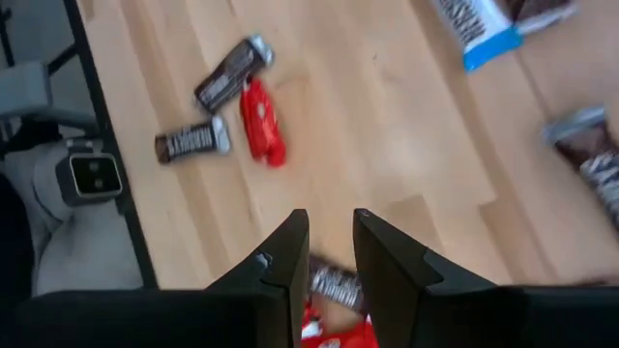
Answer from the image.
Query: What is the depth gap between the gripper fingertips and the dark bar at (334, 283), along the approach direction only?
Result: The dark bar at (334, 283): 96 mm.
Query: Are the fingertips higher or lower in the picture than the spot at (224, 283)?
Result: The fingertips are higher in the picture.
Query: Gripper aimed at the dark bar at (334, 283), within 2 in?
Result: no
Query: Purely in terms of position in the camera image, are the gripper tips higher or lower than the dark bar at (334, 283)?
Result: The gripper tips are higher in the camera image.
